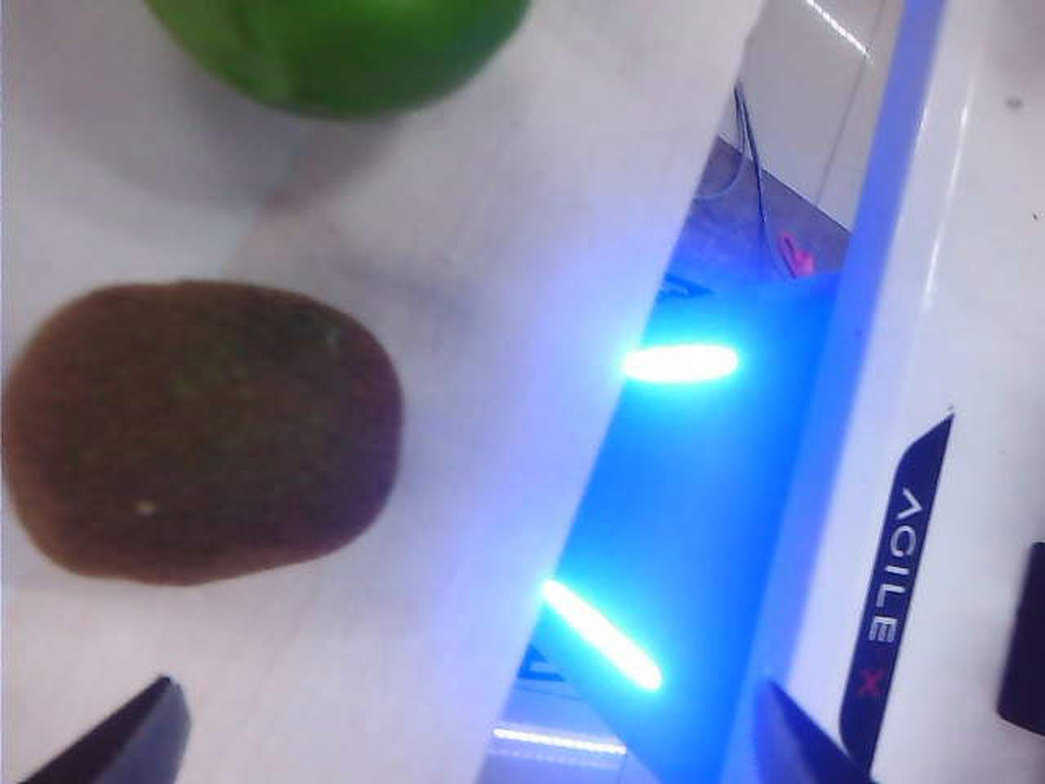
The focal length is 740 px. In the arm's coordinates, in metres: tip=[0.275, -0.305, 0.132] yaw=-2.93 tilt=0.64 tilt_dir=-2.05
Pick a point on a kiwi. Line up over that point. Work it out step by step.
Kiwi: at (201, 432)
Going straight down, the gripper lands at: (324, 529)
Gap right in the image ≈ -0.030 m
Gap up in the image ≈ 0.029 m
Image right, in the arm's axes = (cos(yaw), sin(yaw)) = (cos(-2.93), sin(-2.93)) = (-0.978, -0.210)
Image up, in the arm's axes = (-sin(yaw), cos(yaw)) = (0.210, -0.978)
Move = gap right × image right + gap up × image up = -0.030 × (-0.978, -0.210) + 0.029 × (0.210, -0.978) = (0.035, -0.022) m
Target = tip + move = (0.275, -0.305) + (0.035, -0.022) = (0.310, -0.327) m
Length of the move = √(0.035² + (-0.022)²) = 0.041 m
Lined up before the move (within 0.02 m)? 0.041 ≥ 0.02, so no
